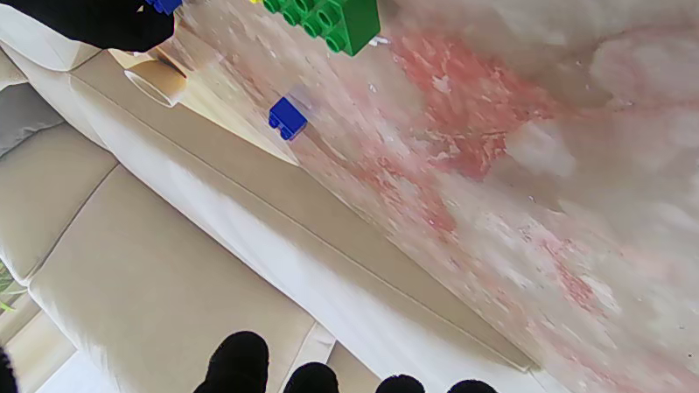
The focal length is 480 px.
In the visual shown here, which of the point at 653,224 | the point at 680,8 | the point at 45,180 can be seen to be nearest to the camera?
the point at 680,8

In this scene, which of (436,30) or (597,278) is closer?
(436,30)

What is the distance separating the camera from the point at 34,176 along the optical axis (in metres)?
0.638

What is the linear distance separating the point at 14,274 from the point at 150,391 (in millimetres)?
254

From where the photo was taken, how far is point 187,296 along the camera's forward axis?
550 mm

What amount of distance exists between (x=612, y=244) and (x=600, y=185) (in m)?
0.043

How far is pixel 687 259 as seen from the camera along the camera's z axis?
0.211m

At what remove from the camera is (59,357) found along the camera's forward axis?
537 millimetres

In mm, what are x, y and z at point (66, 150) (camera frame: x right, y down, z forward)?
(-417, -71, 659)

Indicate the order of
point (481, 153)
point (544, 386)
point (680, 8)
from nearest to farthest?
point (680, 8)
point (481, 153)
point (544, 386)

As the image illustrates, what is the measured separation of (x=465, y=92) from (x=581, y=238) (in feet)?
0.315

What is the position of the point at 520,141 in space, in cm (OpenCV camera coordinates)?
(7.4, -2.3, 23.0)

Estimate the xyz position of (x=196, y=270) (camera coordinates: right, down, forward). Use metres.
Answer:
(-0.188, 0.091, 0.563)

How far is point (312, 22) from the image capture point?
233 mm

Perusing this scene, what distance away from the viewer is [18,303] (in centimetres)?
56.8

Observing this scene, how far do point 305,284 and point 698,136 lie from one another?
16.74 inches

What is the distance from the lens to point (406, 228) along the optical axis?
1.521 feet

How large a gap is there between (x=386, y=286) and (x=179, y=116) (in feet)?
1.211

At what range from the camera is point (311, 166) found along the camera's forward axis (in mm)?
530

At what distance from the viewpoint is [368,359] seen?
0.505 meters

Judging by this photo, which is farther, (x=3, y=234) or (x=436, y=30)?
(x=3, y=234)

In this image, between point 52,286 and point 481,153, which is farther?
point 52,286

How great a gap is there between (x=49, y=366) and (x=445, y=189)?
528 millimetres
